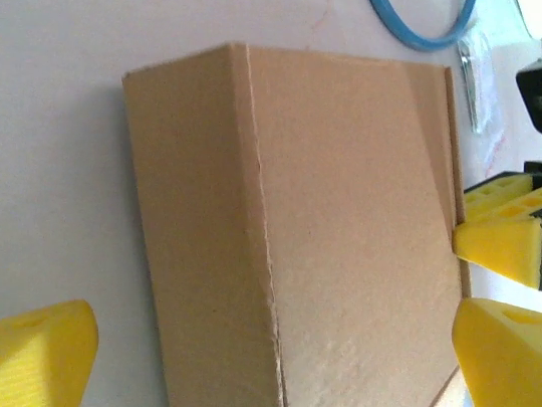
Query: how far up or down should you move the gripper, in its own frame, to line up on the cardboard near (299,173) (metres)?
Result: up by 0.025 metres
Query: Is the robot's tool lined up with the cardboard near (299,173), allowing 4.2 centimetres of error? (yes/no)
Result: yes
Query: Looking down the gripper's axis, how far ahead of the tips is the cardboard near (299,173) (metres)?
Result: 0.029 metres
